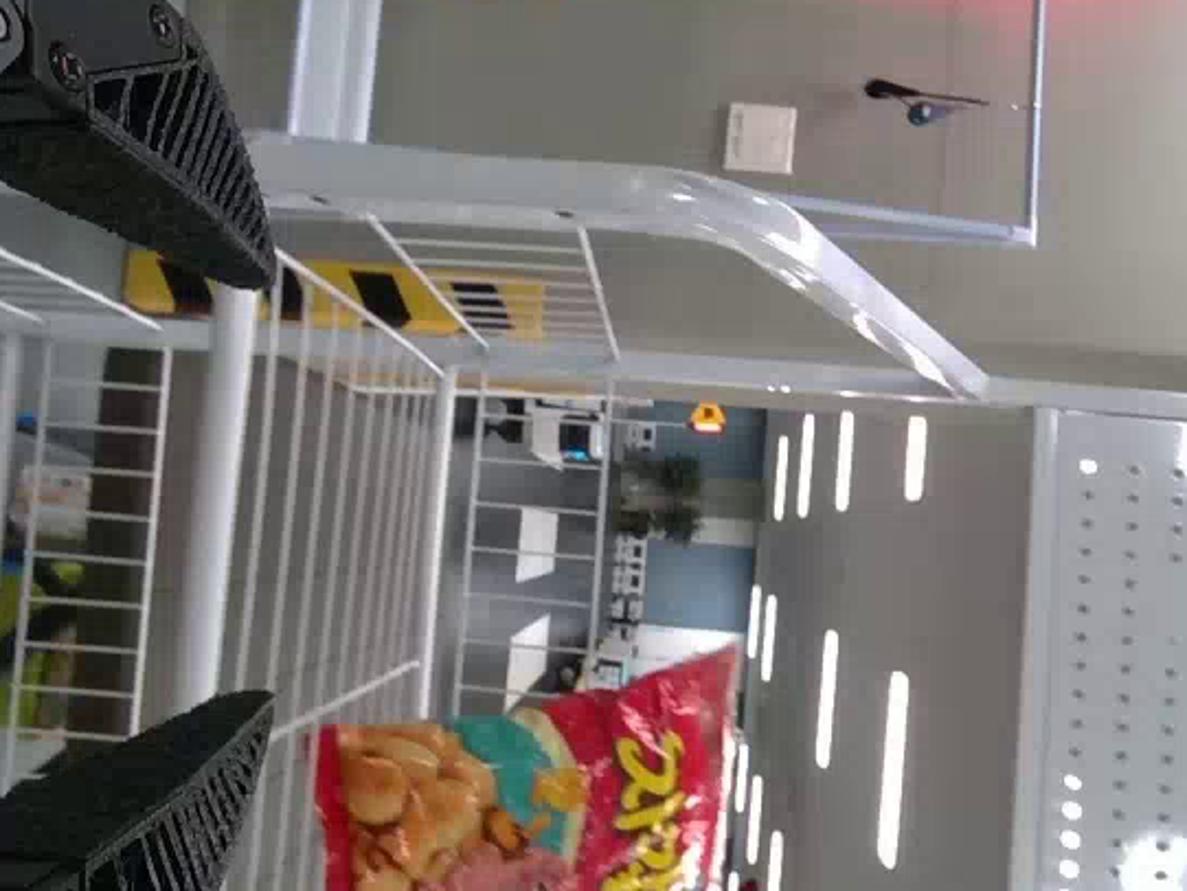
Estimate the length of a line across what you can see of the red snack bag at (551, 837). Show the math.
Physical size ≈ 20.4 cm
Edge pixels: (328, 881), (724, 804)
Apparent size = √((724 - 328)² + (881 - 804)²) = 403 px
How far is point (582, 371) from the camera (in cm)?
50.3
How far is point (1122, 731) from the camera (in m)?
0.479
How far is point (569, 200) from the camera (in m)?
0.252
